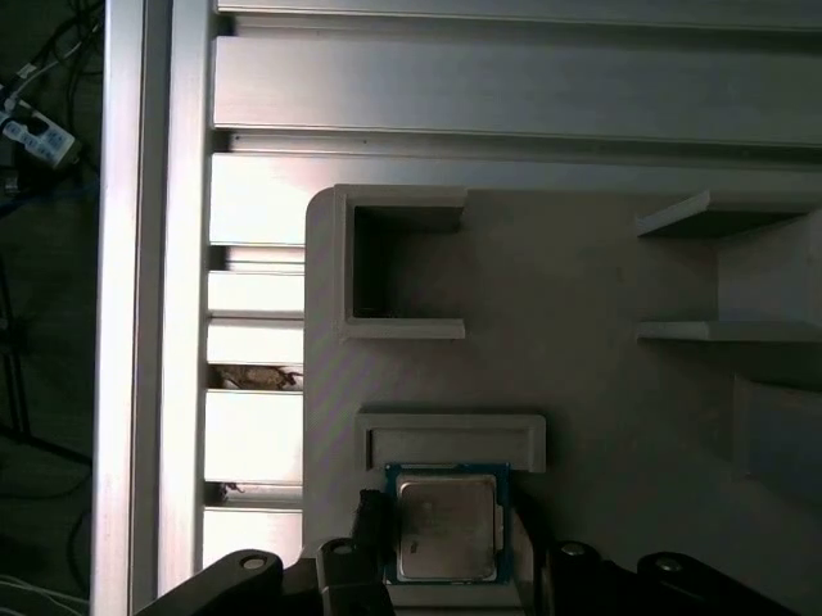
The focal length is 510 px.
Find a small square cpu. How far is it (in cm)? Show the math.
Position in the image: (452, 510)
Endpoints: (448, 466), (448, 583)
Apparent span = 583 − 466 = 117 px
Actual span ≈ 3.4 cm
Distance from the camera = focal length × actual span ÷ apparent span = 510 × 3.4 ÷ 117 = 14.8 cm
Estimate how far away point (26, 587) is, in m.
1.006
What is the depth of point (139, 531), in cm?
17.1
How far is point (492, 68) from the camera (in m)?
0.172
